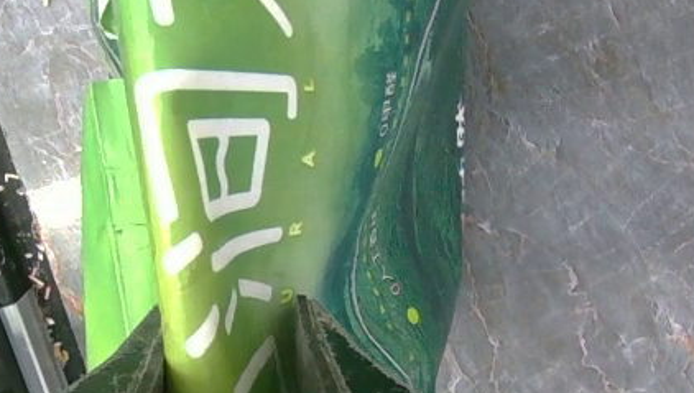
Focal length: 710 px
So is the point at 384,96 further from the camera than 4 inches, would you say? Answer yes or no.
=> Yes
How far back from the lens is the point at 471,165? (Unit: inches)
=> Depth: 12.0 inches.
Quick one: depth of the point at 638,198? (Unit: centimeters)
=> 30.8 centimeters.
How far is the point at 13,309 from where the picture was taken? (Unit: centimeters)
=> It's 32.3 centimeters away.
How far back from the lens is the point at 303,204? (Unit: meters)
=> 0.138 meters or so.
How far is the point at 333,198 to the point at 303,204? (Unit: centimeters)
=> Somewhere around 1.4 centimeters.
